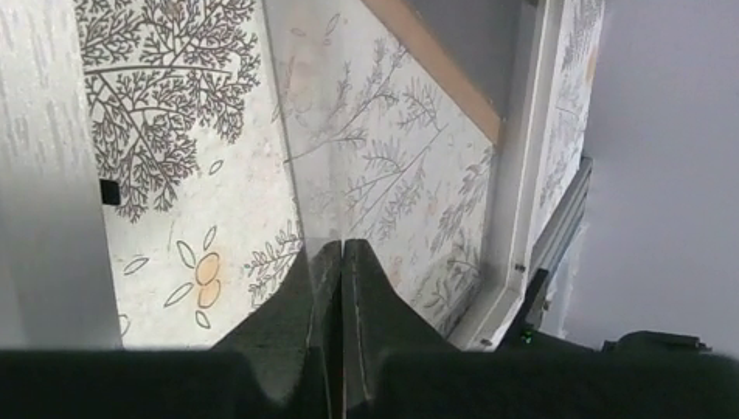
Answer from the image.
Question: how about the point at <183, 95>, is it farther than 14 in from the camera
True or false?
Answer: False.

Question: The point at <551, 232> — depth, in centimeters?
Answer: 66.8 cm from the camera.

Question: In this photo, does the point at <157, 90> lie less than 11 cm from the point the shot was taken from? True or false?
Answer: False.

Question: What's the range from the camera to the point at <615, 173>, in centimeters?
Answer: Close to 79.9 cm.

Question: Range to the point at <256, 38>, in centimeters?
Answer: Approximately 17.3 cm.

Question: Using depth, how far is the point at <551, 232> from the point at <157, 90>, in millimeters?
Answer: Around 571 mm, point to point.

